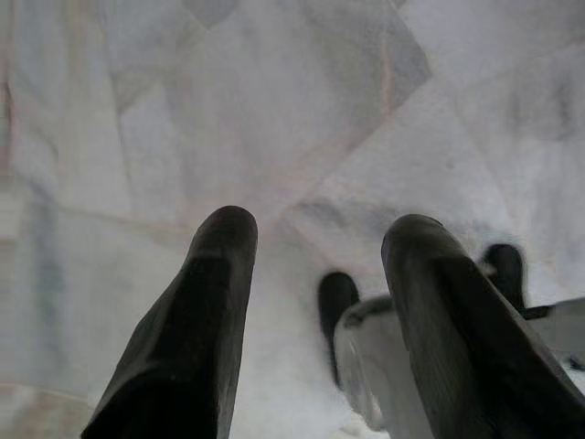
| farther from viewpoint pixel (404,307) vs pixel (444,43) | pixel (444,43) |
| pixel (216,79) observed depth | 25.8 inches |
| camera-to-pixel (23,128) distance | 25.9 inches |
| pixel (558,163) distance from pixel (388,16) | 15.5 inches |
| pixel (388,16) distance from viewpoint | 25.7 inches |
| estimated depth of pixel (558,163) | 25.2 inches |
